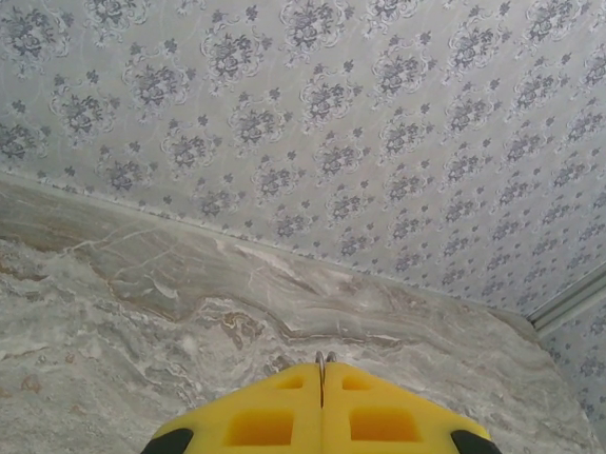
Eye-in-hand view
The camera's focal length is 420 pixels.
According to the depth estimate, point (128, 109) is 457 mm from the camera.
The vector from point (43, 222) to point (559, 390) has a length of 868 mm.
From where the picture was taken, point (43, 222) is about 452 mm away.
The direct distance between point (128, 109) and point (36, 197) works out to 145 mm.
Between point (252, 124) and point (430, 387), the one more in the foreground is point (252, 124).
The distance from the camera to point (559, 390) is 744 mm.
